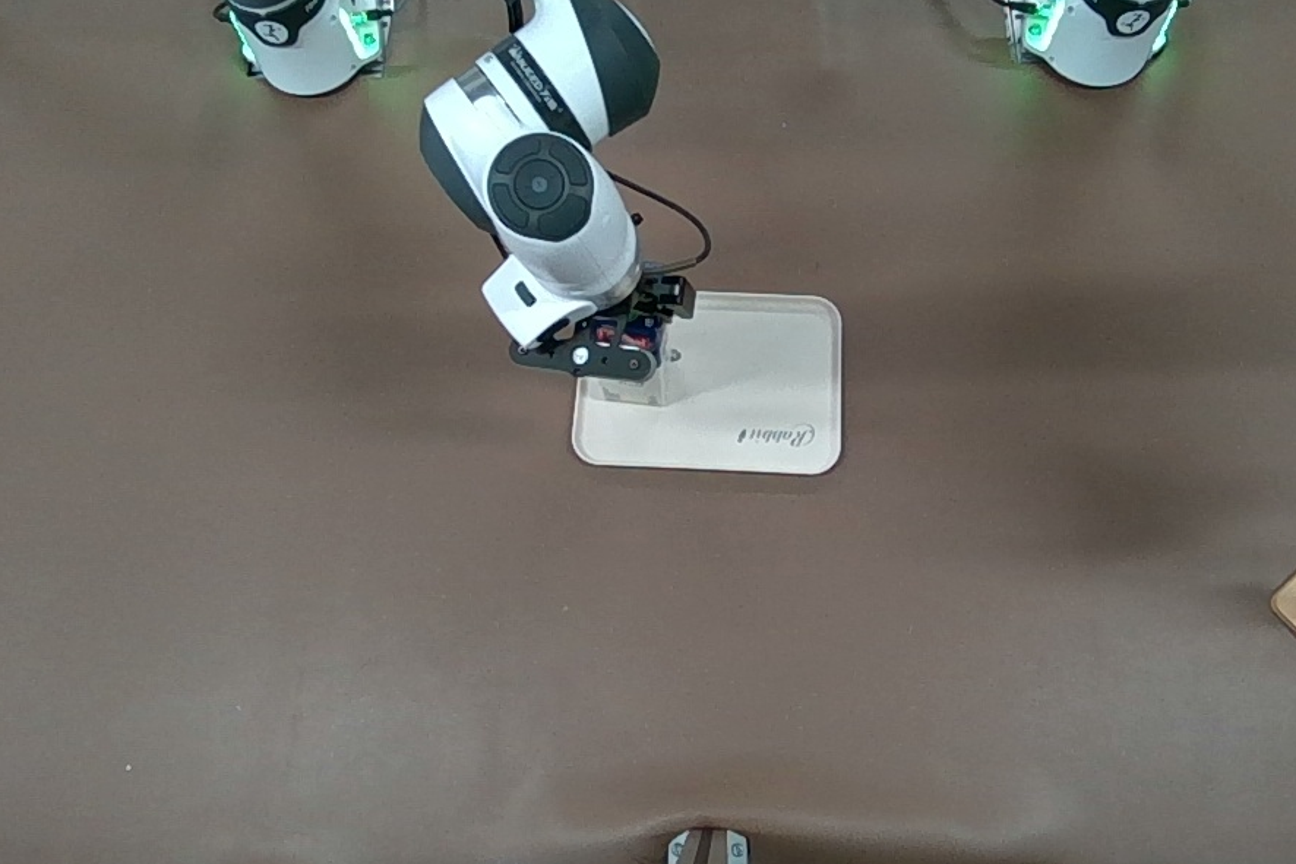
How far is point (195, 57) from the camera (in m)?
1.310
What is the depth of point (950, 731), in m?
0.993
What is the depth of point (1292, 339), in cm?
113.5
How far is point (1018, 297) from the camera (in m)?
1.161
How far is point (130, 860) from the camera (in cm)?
96.5
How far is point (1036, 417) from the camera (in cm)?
110.5
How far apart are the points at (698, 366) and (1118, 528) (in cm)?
50.2
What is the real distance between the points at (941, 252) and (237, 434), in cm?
86.6
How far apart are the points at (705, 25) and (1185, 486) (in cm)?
83.2
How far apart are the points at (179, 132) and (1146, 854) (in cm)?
140.6
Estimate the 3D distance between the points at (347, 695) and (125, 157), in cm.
76.7
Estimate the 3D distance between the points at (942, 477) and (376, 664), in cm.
65.0
